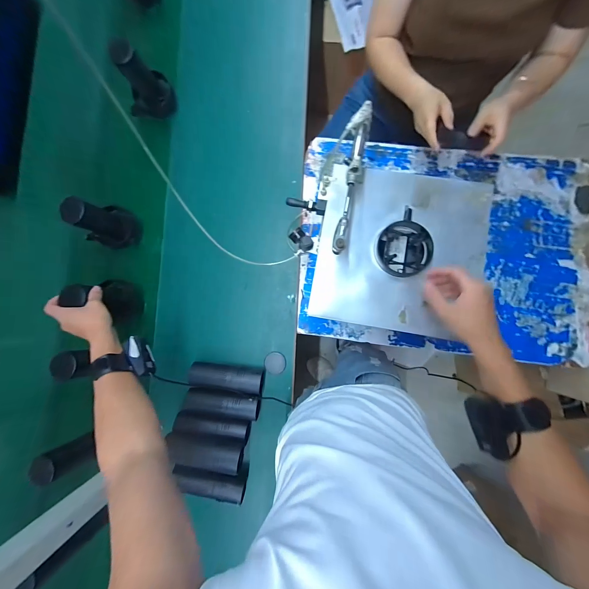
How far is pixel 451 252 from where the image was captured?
0.50m

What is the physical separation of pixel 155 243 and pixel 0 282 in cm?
53.3

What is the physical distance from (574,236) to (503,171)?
222mm

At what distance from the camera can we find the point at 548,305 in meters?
0.63

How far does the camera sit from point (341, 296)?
528 mm

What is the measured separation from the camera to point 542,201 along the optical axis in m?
0.65

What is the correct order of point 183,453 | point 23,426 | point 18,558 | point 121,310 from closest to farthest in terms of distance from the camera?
1. point 18,558
2. point 183,453
3. point 121,310
4. point 23,426

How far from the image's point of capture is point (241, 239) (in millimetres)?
687

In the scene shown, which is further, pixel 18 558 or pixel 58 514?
pixel 58 514

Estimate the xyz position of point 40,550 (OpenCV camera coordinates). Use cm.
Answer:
(-33.8, 34.1, 35.7)

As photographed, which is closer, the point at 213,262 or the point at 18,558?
the point at 18,558

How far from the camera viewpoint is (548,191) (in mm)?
652

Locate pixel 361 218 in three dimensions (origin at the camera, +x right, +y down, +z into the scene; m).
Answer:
(0.128, -0.146, 0.515)

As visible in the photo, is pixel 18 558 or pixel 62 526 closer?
pixel 18 558

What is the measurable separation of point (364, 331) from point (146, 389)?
1.764ft

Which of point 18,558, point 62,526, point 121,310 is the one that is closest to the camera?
point 18,558

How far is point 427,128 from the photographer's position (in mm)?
567

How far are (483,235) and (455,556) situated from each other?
0.48 metres

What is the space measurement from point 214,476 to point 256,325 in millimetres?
343

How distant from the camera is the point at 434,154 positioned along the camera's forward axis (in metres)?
0.68

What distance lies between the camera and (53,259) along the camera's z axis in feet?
3.20

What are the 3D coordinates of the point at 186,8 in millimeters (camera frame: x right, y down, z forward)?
(-304, -807, 754)

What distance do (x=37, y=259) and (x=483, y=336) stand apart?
50.66 inches
